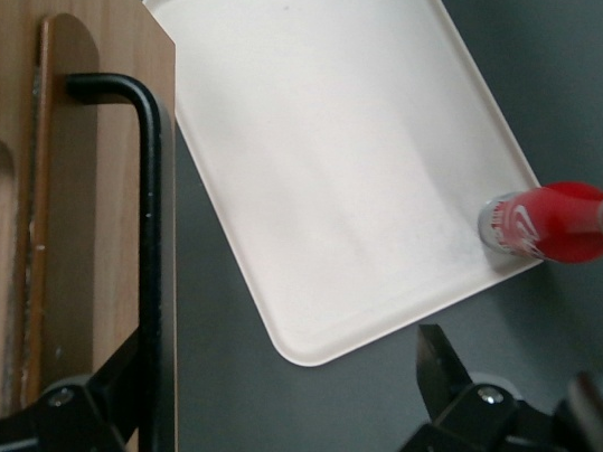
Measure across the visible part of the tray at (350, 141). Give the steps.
Physical size ≈ 27.3 cm
Edge pixels: (209, 190), (476, 67)
Size in the image = √((476 − 209)² + (190 − 67)²) = 294 px
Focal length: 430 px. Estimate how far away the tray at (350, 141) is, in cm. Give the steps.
Depth = focal length × physical size ÷ size in the image = 430 × 27.3 ÷ 294 = 39.9 cm
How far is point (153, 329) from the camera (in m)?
0.122
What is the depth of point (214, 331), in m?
0.392
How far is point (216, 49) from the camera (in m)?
0.416
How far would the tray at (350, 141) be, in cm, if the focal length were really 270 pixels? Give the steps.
Depth = focal length × physical size ÷ size in the image = 270 × 27.3 ÷ 294 = 25.1 cm
